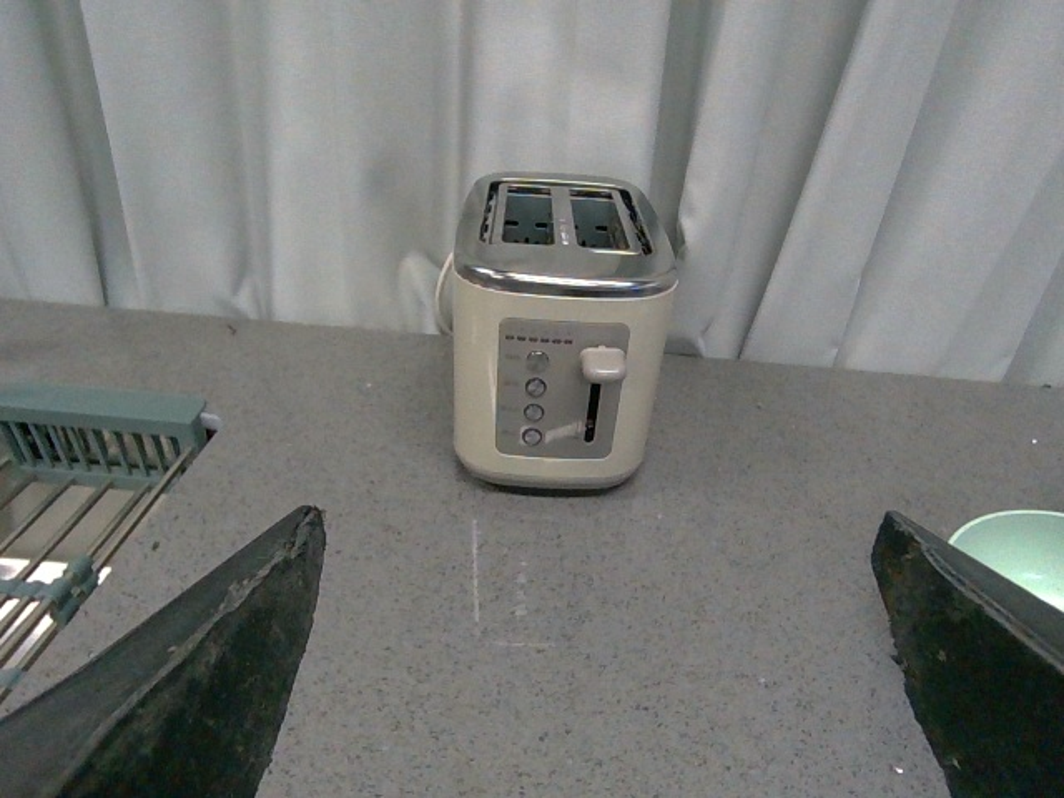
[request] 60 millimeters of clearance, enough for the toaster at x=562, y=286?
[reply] No.
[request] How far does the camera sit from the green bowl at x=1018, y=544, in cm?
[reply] 42.8 centimeters.
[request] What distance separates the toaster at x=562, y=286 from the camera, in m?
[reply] 0.409 meters.
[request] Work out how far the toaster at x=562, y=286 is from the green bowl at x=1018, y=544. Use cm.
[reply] 34.0 centimeters.
